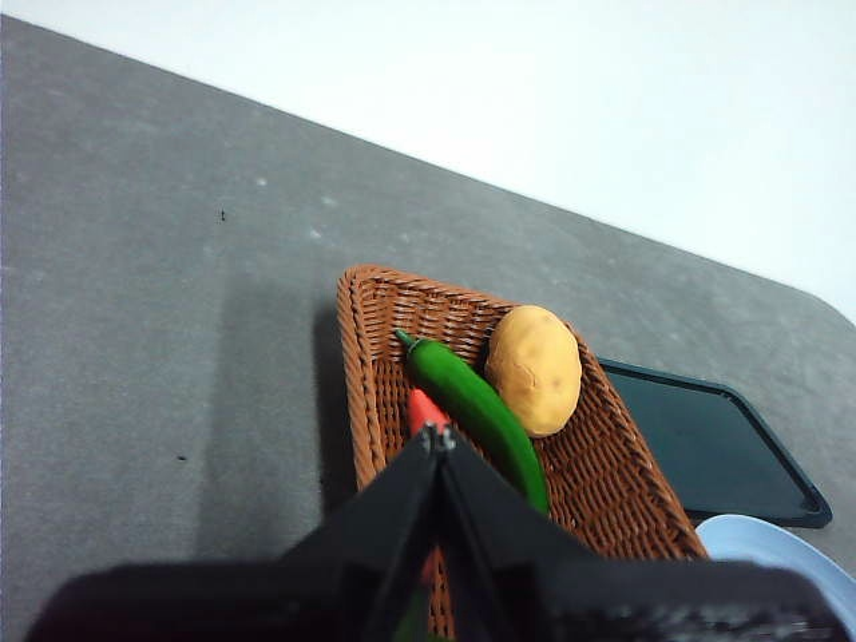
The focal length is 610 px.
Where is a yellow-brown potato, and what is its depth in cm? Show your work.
Pixel: (534, 368)
Endpoints: (503, 318), (572, 413)
Size in the image = sqrt((572 - 503)^2 + (413 - 318)^2) = 117 px
True size ≈ 7.7 cm
Distance = focal length * true size / size in the image = 610 * 7.7 / 117 = 40.1 cm
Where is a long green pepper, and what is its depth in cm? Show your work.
Pixel: (475, 408)
Endpoints: (398, 329), (545, 481)
Size in the image = sqrt((545 - 398)^2 + (481 - 329)^2) = 211 px
True size ≈ 13.7 cm
Distance = focal length * true size / size in the image = 610 * 13.7 / 211 = 39.6 cm
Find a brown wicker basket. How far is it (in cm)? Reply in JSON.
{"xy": [368, 388], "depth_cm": 30.5}
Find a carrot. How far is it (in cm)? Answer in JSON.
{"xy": [425, 408], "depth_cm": 36.0}
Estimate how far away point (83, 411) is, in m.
0.300
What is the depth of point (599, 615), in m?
0.051
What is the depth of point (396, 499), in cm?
9.5
